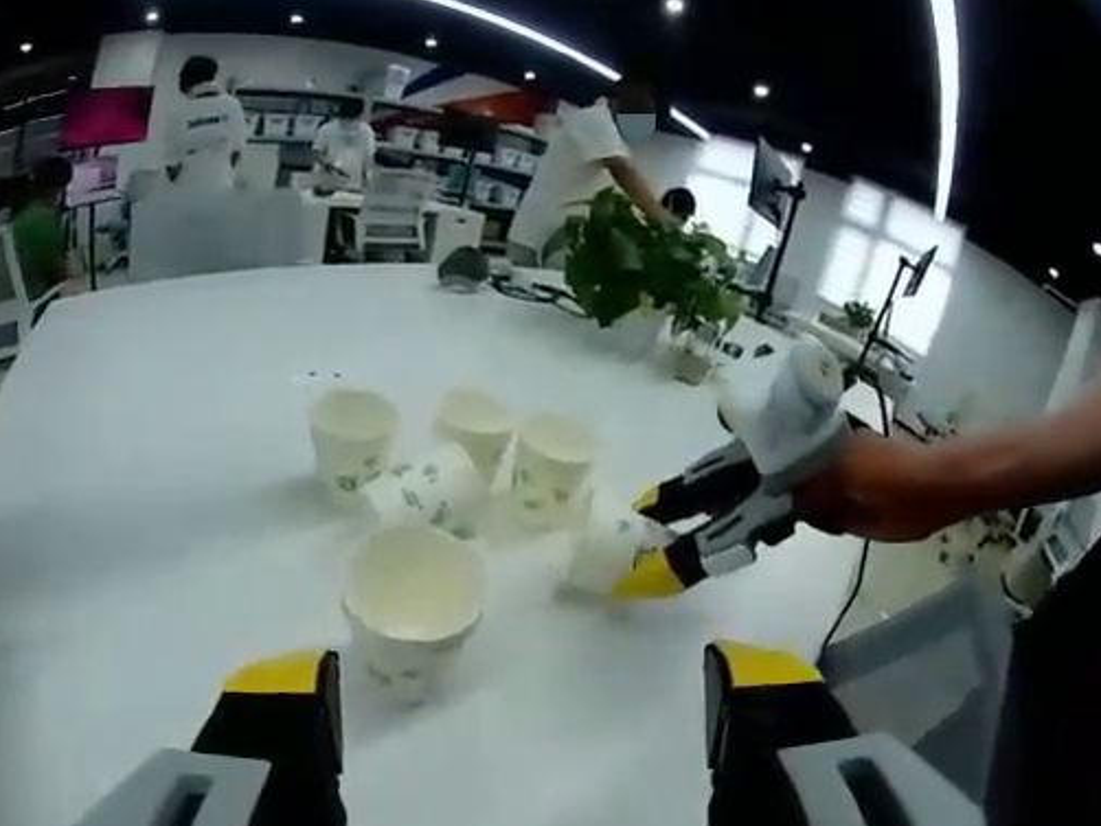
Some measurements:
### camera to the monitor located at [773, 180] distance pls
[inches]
70

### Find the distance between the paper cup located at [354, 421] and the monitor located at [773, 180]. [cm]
234

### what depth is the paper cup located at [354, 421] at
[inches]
14

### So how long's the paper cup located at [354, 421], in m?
0.10

